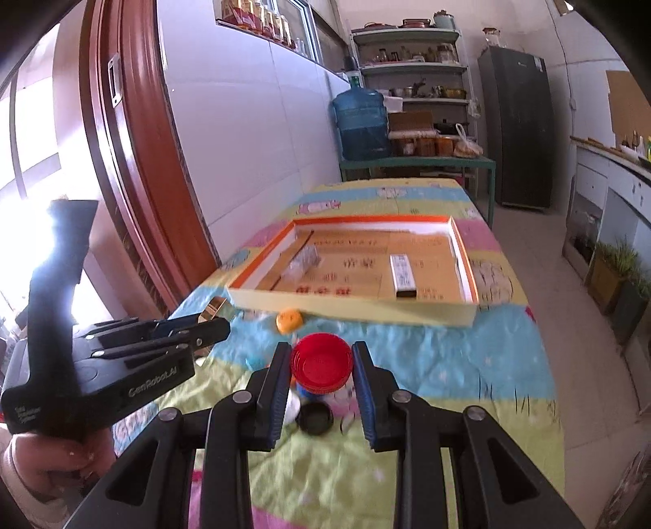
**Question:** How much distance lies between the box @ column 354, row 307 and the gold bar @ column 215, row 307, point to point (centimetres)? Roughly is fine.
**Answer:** Estimated: 14 centimetres.

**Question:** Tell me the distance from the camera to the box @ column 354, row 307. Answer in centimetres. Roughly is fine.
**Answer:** Close to 26 centimetres.

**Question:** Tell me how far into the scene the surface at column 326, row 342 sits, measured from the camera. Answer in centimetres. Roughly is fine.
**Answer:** Estimated at 12 centimetres.

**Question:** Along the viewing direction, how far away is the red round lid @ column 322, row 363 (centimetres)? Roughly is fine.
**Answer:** I'd say 12 centimetres.

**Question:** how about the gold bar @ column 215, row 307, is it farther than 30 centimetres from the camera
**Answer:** No.

